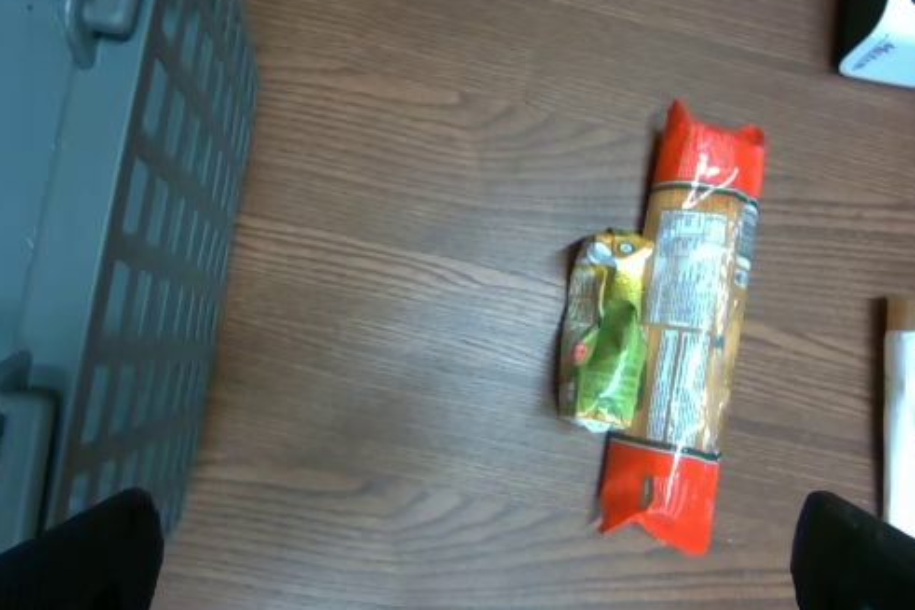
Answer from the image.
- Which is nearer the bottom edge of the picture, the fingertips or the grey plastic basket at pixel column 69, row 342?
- The fingertips
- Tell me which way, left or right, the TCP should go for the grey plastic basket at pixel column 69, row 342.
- Left
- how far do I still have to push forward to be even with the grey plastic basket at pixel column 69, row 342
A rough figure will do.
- 8 cm
